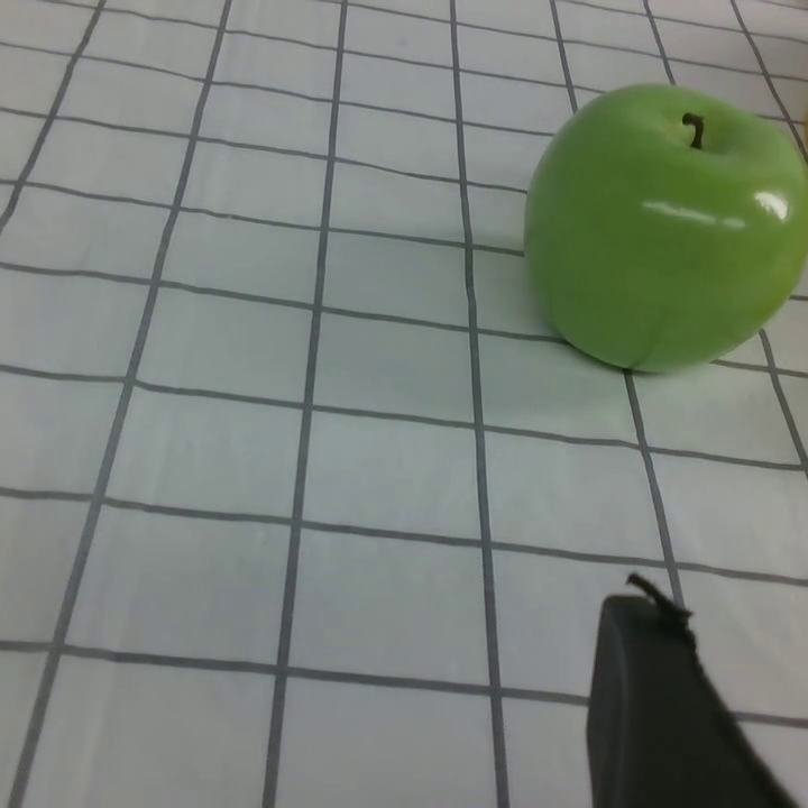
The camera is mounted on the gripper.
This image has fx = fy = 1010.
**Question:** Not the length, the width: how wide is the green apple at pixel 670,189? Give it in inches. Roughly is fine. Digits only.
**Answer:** 3

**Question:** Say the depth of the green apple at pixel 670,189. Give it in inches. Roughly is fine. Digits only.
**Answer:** 10

